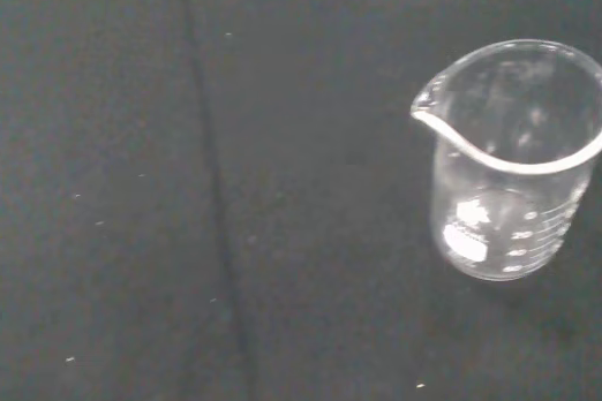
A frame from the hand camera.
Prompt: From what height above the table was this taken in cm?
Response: 24.8 cm.

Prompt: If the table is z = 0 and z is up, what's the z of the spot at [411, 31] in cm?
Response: 0.0 cm.

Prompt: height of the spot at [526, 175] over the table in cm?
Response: 7.4 cm.

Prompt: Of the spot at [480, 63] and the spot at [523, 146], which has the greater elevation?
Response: The spot at [480, 63].

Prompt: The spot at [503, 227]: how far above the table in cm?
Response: 4.3 cm.

